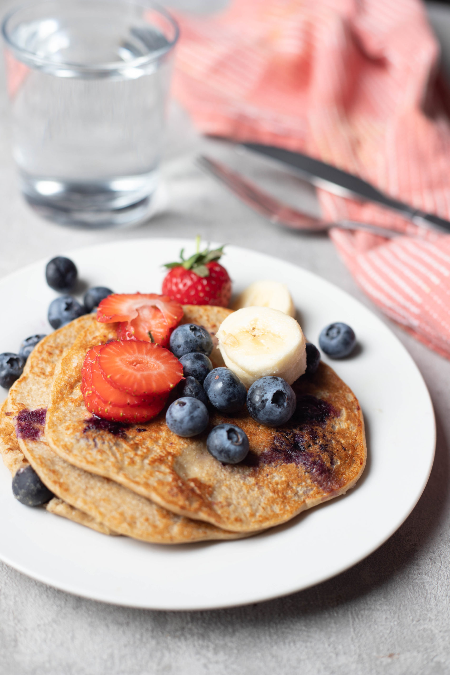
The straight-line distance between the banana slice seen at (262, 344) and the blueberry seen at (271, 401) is 3 centimeters.
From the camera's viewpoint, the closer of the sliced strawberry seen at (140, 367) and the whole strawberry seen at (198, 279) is the sliced strawberry.
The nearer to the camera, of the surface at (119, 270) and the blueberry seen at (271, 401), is the blueberry seen at (271, 401).
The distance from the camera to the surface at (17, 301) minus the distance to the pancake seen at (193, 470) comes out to 6 centimeters.
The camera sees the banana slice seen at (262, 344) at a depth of 32 centimeters.
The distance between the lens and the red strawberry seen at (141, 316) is 34 centimeters.
